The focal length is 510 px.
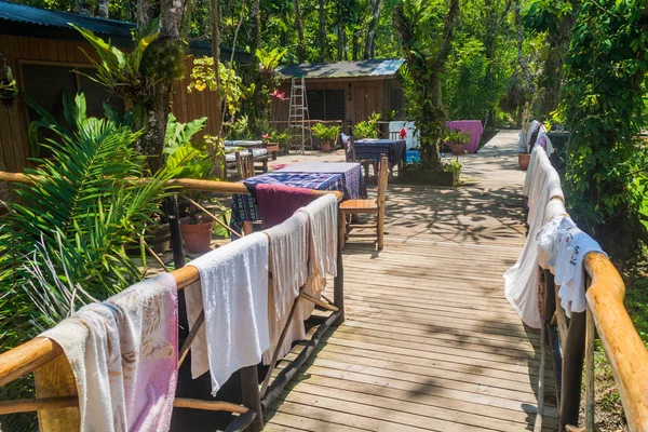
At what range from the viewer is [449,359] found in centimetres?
392

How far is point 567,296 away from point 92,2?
75.8 ft

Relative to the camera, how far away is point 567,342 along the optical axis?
102 inches

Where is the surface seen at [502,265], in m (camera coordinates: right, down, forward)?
(2.15, 0.59, 6.08)

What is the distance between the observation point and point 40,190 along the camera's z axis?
354 cm

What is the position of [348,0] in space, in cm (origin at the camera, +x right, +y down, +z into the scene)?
(131, -1164, 2734)

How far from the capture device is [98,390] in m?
1.64

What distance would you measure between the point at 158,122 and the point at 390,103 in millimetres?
15109

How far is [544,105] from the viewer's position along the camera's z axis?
14250 millimetres

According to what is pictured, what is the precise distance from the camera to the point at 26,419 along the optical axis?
245cm

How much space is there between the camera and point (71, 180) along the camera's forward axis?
11.6 ft

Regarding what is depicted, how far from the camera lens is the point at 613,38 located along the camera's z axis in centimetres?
561

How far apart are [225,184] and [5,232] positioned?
166 cm

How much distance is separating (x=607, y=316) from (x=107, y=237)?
107 inches

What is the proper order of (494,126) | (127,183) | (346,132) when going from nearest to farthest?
(127,183) < (346,132) < (494,126)

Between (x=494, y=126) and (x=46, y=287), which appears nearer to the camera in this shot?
(x=46, y=287)

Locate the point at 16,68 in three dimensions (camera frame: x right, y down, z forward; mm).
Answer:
(-4302, -2064, 7086)

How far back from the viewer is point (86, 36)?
6.08 m

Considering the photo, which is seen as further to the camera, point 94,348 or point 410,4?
point 410,4

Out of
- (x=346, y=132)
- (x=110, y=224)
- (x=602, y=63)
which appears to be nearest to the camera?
(x=110, y=224)

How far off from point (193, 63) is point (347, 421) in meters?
8.98

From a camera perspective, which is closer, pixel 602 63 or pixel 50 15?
pixel 602 63

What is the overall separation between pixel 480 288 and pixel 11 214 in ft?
14.1
